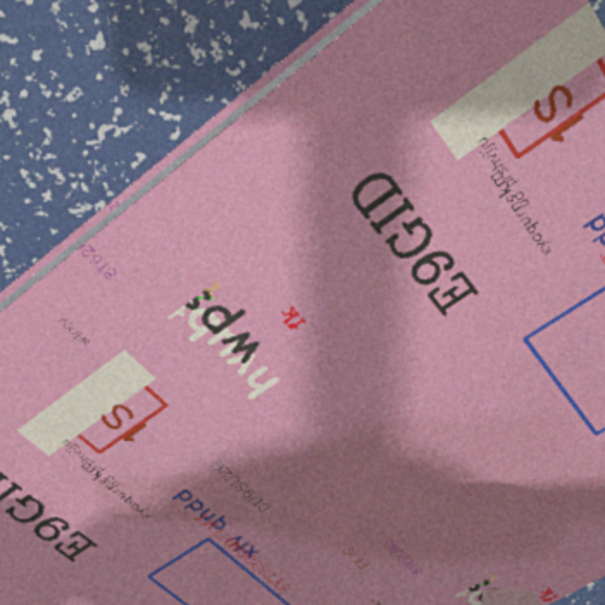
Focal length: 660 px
The book located at [323, 381] — depth, in cm?
12.2
The surface at [195, 280] — depth, in cm?
11.1
The surface at [426, 498] — depth, in cm?
13.6
The surface at [119, 176] — depth, in cm?
12.4
